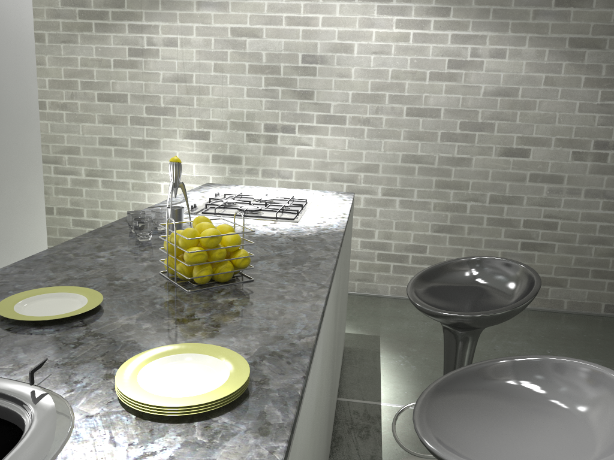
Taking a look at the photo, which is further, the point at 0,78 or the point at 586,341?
the point at 586,341

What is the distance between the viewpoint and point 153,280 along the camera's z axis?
142 centimetres

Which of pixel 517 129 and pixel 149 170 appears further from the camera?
pixel 149 170

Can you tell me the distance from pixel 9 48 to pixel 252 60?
169 cm

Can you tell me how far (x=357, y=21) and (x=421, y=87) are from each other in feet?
2.20

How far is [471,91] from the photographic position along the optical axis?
3878mm

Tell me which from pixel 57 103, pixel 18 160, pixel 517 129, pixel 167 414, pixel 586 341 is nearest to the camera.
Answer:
pixel 167 414

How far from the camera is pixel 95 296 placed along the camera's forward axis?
124 centimetres

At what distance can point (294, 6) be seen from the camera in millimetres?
3905

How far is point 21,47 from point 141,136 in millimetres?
1349

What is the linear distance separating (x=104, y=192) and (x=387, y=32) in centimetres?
258

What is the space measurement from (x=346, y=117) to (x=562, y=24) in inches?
63.7

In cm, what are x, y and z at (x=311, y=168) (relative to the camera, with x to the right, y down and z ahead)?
(4, -48, 414)

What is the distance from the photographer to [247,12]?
3.96m

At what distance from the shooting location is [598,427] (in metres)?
1.08

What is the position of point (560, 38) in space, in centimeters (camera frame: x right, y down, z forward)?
(178, -135, 373)

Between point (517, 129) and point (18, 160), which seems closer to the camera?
point (18, 160)

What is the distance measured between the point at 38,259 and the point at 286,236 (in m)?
0.83

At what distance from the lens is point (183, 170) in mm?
4277

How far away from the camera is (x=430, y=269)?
207 centimetres

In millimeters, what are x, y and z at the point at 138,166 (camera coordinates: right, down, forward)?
(-1370, -518, 4317)

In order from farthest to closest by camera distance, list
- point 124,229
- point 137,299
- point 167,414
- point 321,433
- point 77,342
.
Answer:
point 124,229
point 321,433
point 137,299
point 77,342
point 167,414

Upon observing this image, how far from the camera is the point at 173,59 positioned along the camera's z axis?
4099 mm
